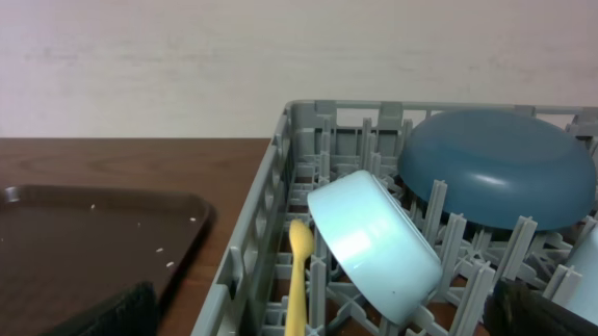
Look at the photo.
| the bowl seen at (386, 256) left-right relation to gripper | Right |
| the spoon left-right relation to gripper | Left |
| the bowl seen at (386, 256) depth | 206 mm |
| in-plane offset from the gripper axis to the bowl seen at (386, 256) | 42 mm to the right / 54 mm down |
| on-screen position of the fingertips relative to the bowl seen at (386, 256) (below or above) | Below |
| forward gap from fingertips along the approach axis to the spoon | 205 mm |
